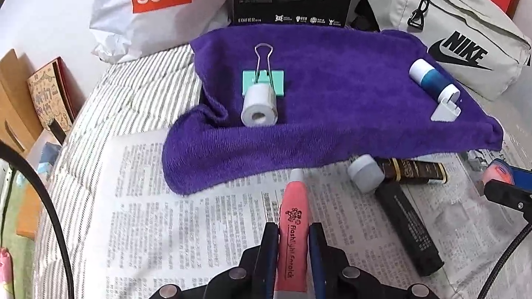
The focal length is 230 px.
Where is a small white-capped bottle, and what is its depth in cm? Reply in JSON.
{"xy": [364, 171], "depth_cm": 16.2}
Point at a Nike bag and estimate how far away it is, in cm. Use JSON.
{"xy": [451, 37], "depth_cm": 27.4}
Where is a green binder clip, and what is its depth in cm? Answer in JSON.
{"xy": [263, 77], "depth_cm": 21.1}
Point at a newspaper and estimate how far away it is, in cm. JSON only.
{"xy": [184, 195], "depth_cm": 15.5}
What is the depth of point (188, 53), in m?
0.28
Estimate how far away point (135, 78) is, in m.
0.24
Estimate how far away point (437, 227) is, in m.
0.16
